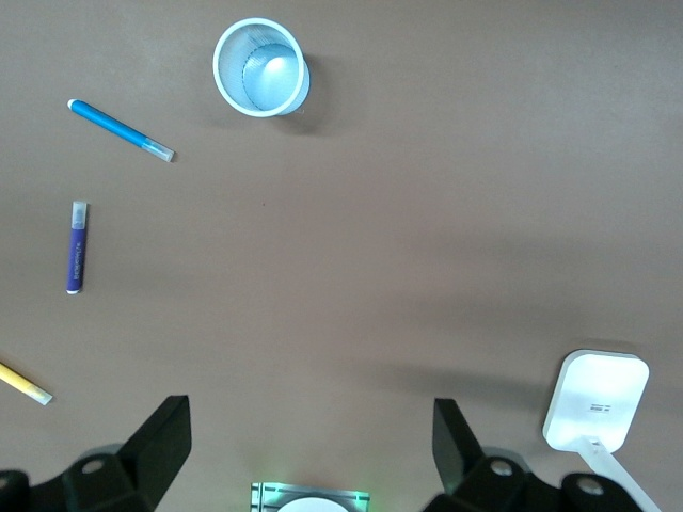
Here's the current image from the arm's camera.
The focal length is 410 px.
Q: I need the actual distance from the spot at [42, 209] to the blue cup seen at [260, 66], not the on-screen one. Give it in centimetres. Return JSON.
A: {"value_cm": 34.9}
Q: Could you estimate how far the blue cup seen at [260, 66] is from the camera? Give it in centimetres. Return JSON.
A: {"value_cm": 47.2}
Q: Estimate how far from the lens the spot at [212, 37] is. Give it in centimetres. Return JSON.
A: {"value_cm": 48.0}
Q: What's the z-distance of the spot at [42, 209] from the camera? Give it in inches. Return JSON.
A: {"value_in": 21.3}
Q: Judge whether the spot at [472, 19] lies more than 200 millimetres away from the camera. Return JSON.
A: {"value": true}
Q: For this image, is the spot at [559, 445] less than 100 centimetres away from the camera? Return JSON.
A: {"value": true}
